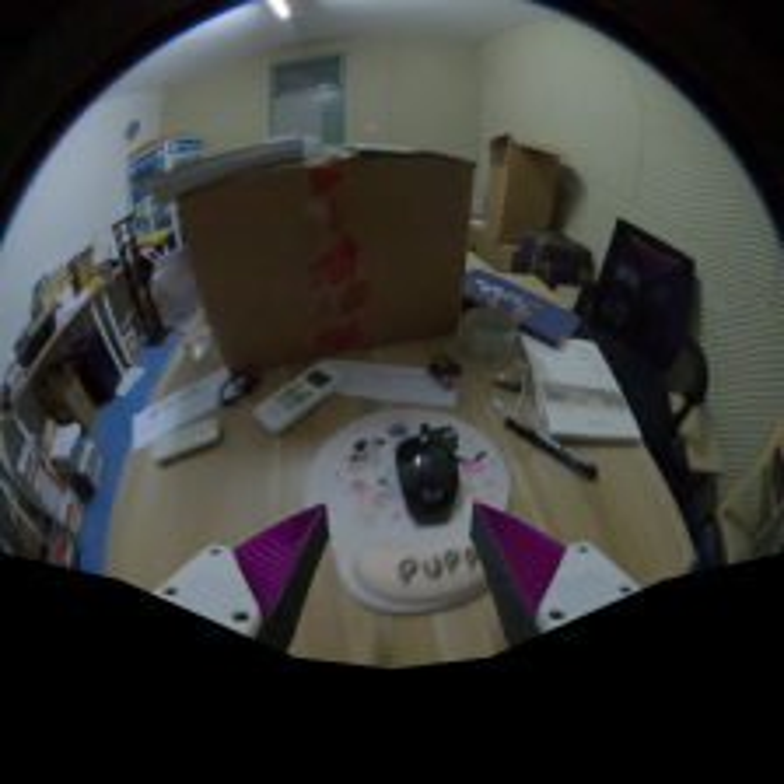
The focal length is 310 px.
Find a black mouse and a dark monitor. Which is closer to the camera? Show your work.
Black mouse: pixel (428, 474), depth ~ 29.5 cm
Dark monitor: pixel (642, 292), depth ~ 86.4 cm
Comparison: 29.5 < 86.4
Closer: black mouse
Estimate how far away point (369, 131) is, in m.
2.43
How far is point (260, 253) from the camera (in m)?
0.35
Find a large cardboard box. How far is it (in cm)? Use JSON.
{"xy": [523, 176], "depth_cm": 148.7}
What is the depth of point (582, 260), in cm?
146.3
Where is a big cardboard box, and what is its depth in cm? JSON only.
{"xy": [316, 257], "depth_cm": 38.1}
